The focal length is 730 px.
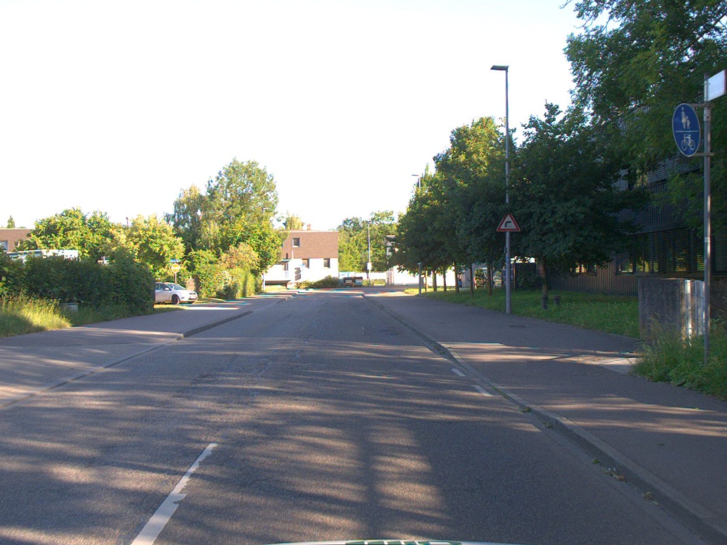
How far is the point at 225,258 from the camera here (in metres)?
59.2

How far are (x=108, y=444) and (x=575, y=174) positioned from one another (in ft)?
71.3

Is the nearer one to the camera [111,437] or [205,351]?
[111,437]

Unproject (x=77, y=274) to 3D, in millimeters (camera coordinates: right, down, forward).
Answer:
(-10168, 60, 26155)

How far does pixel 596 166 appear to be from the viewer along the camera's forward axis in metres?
25.7

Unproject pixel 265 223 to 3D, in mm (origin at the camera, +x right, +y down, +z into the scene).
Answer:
(-9485, -4537, 70965)

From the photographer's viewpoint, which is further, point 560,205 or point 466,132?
point 466,132

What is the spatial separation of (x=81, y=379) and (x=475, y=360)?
6514mm

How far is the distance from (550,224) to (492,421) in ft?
62.5

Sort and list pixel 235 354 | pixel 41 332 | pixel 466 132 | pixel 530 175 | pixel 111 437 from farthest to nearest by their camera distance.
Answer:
pixel 466 132 → pixel 530 175 → pixel 41 332 → pixel 235 354 → pixel 111 437

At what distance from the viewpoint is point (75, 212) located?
184ft

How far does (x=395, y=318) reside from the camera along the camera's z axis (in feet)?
84.2

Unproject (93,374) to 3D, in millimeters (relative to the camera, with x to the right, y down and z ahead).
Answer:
(-4317, 1555, 11767)

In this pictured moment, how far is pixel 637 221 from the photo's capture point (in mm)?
26870

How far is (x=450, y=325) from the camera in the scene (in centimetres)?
2008

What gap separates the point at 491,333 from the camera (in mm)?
17177

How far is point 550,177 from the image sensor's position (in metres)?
25.7

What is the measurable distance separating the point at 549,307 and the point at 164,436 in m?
18.2

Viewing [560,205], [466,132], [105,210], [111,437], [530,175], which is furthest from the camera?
[105,210]

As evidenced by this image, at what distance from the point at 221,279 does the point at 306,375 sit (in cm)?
4527

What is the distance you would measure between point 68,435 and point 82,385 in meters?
3.68

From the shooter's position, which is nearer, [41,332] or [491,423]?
[491,423]

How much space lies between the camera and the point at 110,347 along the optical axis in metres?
15.6
